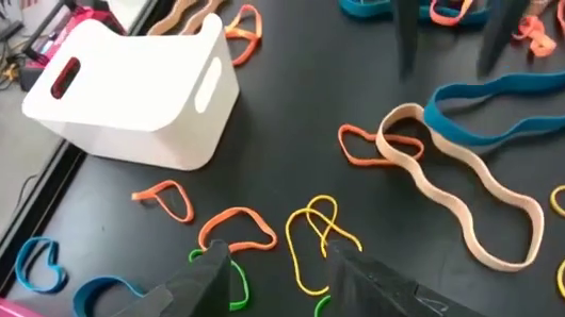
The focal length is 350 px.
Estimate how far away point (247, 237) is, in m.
0.302
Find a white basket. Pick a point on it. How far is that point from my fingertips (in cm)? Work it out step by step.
Where the fingertips would meet: at (280, 255), depth ≈ 11.0 cm
White basket: at (144, 105), depth ≈ 40.9 cm
Ahead = object depth - fingertip depth = 40.9 - 11.0 = 29.9 cm
Right of the fingertips ≈ -13.3 cm
Down from the fingertips ≈ -12.5 cm
Straight-line distance = √(ahead² + right² + down²) = √(29.9² + (-13.3)² + (-12.5)²) = 35.0 cm
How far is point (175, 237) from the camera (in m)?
0.325
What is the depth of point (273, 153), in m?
0.334
